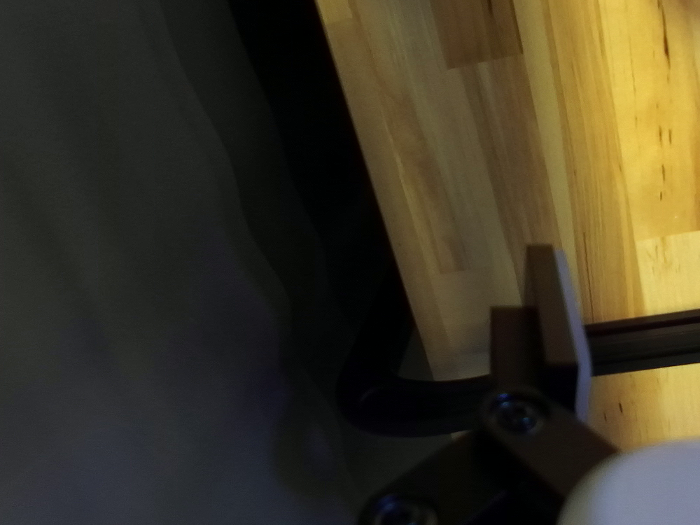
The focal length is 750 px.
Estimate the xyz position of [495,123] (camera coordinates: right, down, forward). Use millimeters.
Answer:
(67, -64, 336)

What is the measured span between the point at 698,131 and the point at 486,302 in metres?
0.132

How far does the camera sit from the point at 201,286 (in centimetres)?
41.0

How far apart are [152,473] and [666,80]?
0.951ft

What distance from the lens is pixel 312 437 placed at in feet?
1.592

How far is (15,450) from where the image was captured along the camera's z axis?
0.298 metres

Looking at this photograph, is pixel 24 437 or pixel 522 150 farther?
pixel 522 150

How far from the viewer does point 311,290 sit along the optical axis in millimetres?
506

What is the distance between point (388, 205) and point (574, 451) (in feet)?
0.918

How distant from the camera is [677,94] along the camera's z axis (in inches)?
12.21

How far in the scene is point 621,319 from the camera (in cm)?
36.5

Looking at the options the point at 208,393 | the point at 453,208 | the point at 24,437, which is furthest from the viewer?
the point at 208,393

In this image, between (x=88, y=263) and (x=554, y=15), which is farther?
(x=88, y=263)

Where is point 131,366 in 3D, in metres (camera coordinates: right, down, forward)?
(-0.097, 0.047, 0.355)

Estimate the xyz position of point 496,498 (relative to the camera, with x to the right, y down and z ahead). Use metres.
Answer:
(0.019, 0.031, 0.095)

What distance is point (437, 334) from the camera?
15.54 inches

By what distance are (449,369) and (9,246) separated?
21.5cm

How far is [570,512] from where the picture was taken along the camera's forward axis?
7.3cm

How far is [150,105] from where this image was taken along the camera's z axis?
392 mm

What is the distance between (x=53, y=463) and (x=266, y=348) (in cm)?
16.0

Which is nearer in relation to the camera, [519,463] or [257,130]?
[519,463]

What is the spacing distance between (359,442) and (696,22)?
11.64 inches

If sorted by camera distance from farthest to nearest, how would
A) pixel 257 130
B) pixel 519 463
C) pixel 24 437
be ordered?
1. pixel 257 130
2. pixel 24 437
3. pixel 519 463
